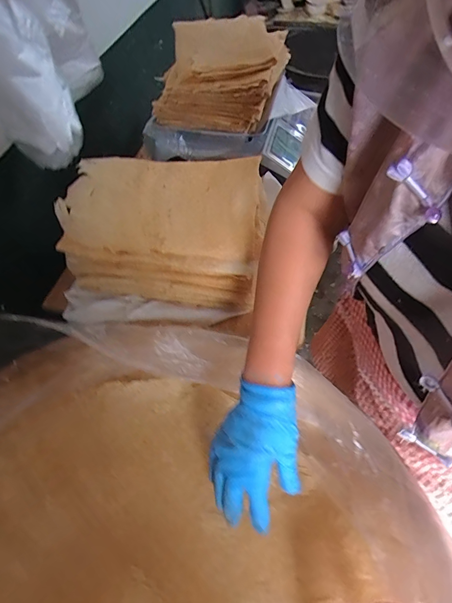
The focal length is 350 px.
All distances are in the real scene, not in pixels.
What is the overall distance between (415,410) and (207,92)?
2.022ft

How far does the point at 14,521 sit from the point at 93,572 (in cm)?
12.7

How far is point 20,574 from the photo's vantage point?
1.347 feet

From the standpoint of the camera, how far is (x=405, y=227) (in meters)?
0.252

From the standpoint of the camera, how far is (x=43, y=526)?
1.451ft

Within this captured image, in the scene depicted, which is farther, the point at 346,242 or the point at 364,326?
the point at 364,326

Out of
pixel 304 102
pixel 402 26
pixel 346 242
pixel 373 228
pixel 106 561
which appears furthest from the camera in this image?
pixel 304 102

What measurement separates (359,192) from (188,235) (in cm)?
25.5

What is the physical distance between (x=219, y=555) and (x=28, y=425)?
0.311 meters

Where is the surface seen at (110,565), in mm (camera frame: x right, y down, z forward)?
(-137, 312, 415)

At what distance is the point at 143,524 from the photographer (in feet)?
1.442

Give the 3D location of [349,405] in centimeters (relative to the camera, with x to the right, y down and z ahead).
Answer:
(15.1, 12.7, 42.9)

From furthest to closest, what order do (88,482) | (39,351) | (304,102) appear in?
(304,102)
(39,351)
(88,482)

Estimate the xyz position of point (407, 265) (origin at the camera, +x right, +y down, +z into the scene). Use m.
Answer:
(0.134, -0.026, 0.259)

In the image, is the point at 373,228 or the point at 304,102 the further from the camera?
the point at 304,102

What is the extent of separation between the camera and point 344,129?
0.285m

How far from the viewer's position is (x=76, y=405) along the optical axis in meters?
0.513

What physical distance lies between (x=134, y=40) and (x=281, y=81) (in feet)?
1.372

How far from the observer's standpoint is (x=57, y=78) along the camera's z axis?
52.8cm

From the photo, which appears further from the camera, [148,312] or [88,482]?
[148,312]

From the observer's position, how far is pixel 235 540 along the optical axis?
16.79 inches

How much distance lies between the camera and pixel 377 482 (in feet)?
1.336

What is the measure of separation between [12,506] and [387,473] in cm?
47.3
